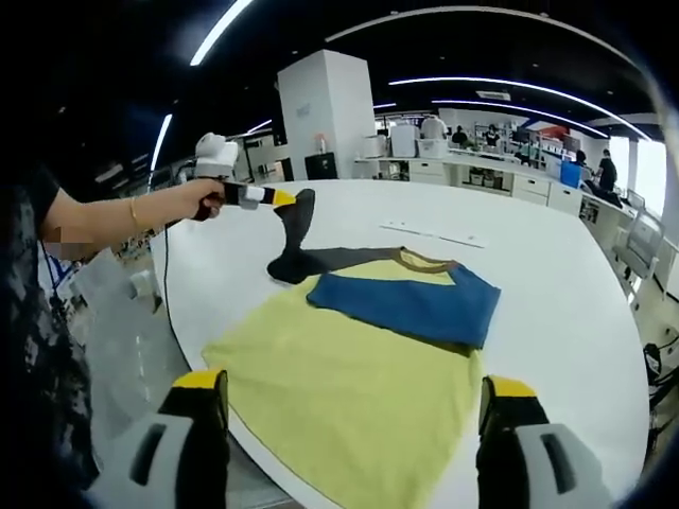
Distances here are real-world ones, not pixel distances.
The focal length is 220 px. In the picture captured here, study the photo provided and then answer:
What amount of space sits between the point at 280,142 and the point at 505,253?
3587 mm

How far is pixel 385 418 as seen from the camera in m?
0.199

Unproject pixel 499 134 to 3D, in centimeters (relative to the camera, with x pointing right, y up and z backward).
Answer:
(366.1, 339.2, -383.6)

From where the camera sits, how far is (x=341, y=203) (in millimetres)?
868

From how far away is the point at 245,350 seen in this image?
0.297 m

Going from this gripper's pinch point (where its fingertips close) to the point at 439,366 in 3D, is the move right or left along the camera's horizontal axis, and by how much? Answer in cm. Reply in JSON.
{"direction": "right", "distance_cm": 9.8}

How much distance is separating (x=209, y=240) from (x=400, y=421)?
2.912 ft

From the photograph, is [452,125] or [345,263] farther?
[452,125]

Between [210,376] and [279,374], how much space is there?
0.197 m

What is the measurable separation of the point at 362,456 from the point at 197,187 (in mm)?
397

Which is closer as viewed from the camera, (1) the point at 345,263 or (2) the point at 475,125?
(1) the point at 345,263

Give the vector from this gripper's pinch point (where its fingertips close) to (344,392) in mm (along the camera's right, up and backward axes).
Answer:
(-18, -85, -105)

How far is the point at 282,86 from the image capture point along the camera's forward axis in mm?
2421

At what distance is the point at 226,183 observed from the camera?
28.0cm

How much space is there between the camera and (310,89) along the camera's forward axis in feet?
7.416

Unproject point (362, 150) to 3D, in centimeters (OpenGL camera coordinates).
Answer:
(15.2, 156.0, -257.2)

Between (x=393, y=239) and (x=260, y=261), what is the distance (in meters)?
0.339

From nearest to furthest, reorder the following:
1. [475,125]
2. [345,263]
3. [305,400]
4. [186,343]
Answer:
[305,400]
[186,343]
[345,263]
[475,125]

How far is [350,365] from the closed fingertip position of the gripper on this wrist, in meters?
0.151

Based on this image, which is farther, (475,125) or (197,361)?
(475,125)

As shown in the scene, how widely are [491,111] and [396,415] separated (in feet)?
22.000

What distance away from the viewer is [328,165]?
2588mm

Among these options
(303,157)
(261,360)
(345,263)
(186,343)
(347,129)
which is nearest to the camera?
(261,360)

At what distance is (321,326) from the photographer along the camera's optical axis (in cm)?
32.8

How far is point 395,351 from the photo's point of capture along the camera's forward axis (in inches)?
10.77

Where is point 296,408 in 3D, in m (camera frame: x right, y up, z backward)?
(-0.062, -0.158, -0.218)

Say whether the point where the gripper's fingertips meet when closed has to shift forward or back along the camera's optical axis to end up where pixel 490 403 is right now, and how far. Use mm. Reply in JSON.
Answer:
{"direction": "back", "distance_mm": 59}
